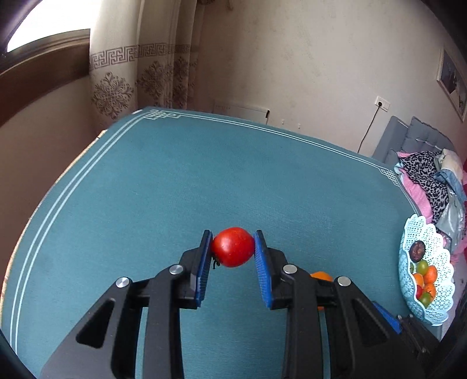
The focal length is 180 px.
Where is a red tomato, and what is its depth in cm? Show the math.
Pixel: (232, 246)
Endpoints: (216, 257), (251, 235)
Apparent span = sqrt((251 - 216)**2 + (257 - 235)**2) = 41 px
True span ~ 2.7 cm
Depth = focal length * true span / apparent span = 180 * 2.7 / 41 = 11.9 cm
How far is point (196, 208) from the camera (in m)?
0.212
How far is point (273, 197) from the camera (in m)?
0.248
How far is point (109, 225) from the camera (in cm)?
17.1
